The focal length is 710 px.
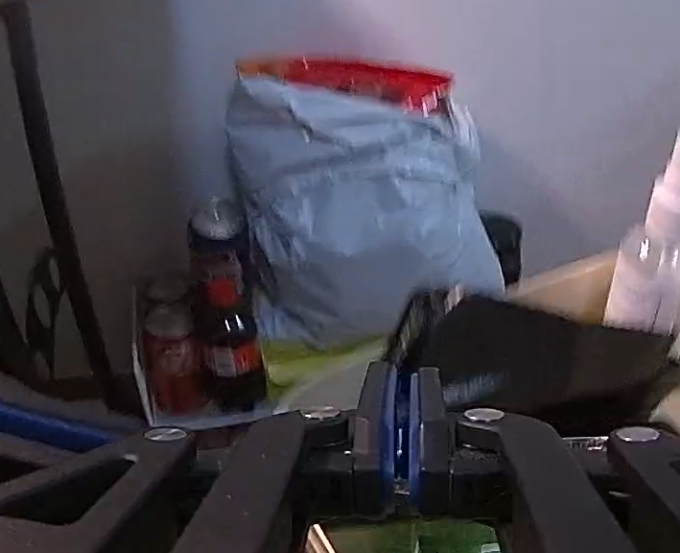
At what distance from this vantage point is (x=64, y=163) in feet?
2.22

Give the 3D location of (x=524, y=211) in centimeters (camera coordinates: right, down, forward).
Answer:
(22.0, -7.7, 84.3)

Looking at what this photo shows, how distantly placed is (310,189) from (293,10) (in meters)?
0.19

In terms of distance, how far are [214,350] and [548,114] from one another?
0.45 meters

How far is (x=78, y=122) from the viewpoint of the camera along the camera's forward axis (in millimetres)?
658

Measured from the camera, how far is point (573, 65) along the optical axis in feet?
2.47

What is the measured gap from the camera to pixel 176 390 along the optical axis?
2.284ft

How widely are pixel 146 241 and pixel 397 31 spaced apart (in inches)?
13.38

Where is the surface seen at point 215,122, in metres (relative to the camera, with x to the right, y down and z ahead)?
(-0.126, -0.152, 0.701)

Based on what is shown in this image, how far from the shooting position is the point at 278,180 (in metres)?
0.62

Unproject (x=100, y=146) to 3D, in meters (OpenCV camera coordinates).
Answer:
(-0.238, -0.124, 0.676)

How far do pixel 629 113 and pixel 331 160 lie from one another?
413 mm

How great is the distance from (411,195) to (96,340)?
324mm

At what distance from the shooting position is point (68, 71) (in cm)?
62.9

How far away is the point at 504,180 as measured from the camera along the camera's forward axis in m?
0.81

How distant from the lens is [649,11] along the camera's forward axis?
732 mm

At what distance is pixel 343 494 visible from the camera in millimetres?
98
